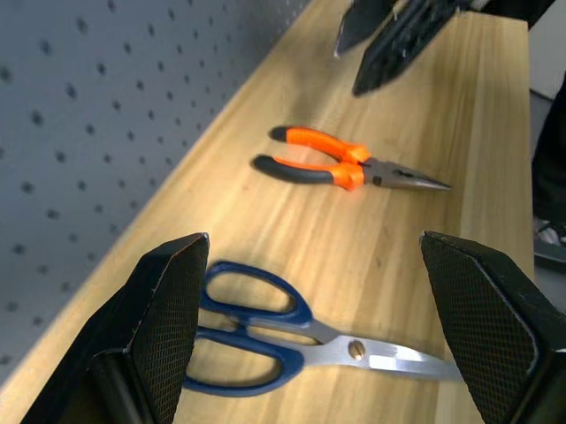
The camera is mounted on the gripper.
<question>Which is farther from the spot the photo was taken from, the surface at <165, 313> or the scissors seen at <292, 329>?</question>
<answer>scissors seen at <292, 329></answer>
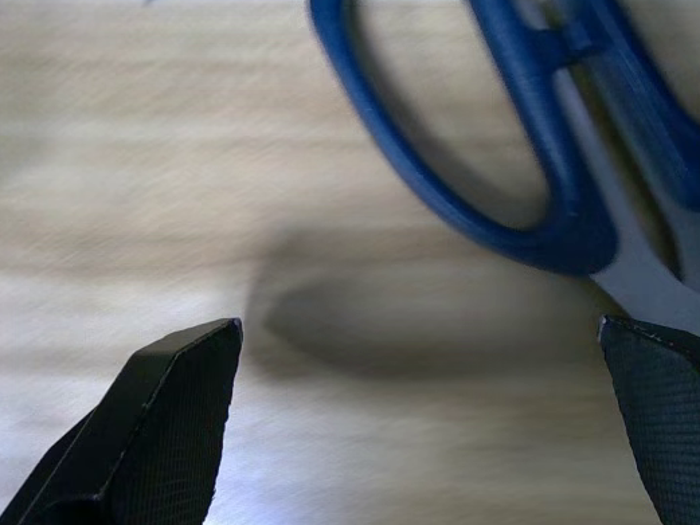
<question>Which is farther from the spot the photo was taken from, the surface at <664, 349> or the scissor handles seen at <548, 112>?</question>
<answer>scissor handles seen at <548, 112></answer>
